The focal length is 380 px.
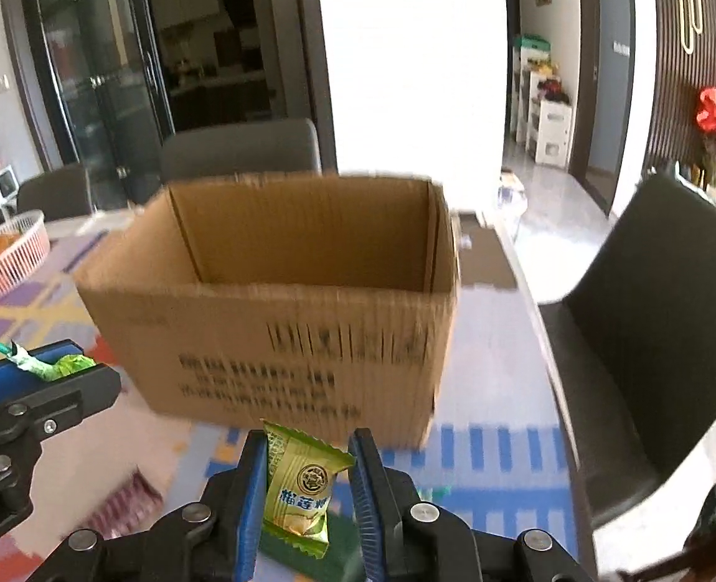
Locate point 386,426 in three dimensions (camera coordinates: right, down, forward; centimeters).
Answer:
(2.1, 8.9, 24.5)

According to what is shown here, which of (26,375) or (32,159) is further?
(32,159)

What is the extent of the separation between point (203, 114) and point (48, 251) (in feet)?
10.354

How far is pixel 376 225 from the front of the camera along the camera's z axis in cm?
31.2

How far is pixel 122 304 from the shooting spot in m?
0.199

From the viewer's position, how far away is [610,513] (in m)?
0.403

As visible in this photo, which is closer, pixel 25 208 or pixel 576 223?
pixel 25 208

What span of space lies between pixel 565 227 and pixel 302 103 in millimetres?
1722

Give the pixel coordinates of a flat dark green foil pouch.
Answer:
(335,549)

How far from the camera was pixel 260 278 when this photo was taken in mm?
364

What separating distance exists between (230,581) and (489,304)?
1.292 ft

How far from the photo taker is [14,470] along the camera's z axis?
0.197 ft

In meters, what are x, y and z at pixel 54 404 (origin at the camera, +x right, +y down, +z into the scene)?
(-0.103, 0.036, 0.096)

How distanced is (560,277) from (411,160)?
0.985 meters

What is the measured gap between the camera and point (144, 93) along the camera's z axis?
4.446ft

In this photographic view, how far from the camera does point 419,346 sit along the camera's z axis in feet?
0.619

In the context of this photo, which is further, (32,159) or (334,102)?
(32,159)

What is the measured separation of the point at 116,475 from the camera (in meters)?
0.241
